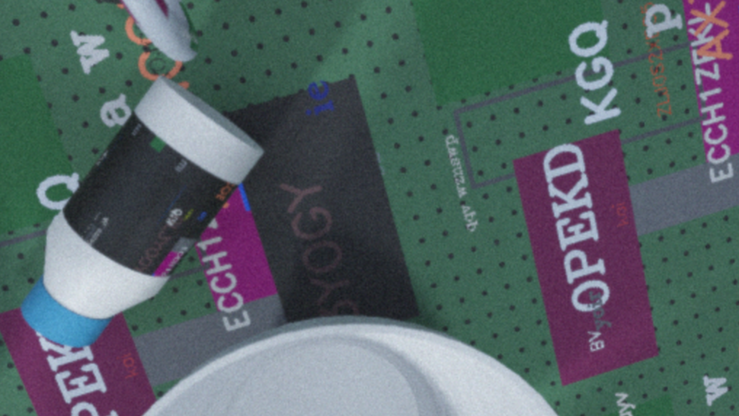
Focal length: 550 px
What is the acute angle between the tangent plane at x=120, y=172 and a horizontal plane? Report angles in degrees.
29
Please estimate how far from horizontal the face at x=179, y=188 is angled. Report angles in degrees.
20
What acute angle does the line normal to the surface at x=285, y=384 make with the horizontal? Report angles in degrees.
90
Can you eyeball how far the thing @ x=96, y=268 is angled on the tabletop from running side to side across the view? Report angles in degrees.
52
